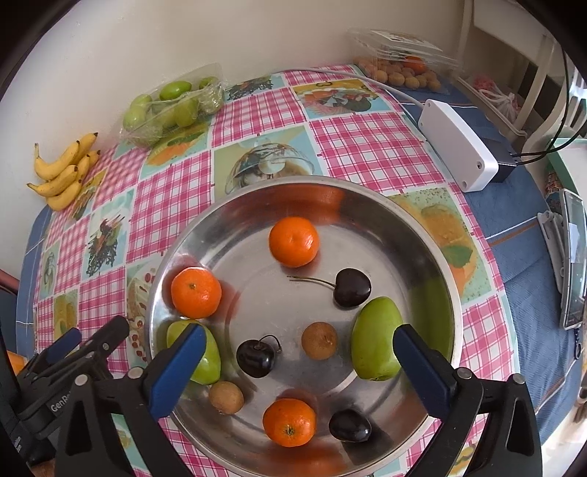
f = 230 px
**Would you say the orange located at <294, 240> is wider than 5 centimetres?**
No.

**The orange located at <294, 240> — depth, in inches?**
6.2

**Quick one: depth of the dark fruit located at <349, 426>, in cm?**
11.4

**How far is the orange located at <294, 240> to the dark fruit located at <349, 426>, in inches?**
5.3

